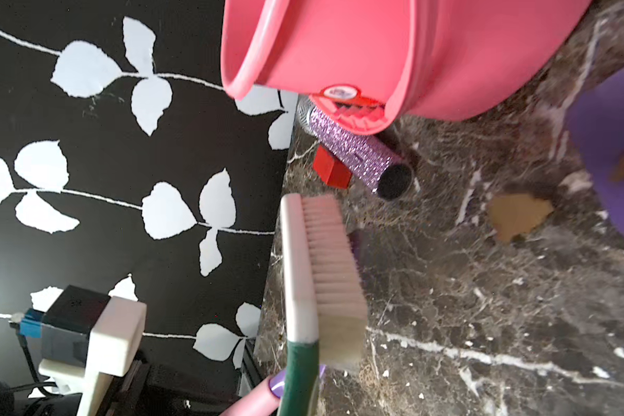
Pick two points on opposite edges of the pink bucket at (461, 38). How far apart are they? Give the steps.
Physical span ≈ 23.2 cm
Opposite edges: (222, 32), (570, 32)
Span in pixels = 570 - 222 = 348 px
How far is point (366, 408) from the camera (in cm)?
34.6
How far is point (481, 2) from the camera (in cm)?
17.7
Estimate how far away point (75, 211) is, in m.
0.614
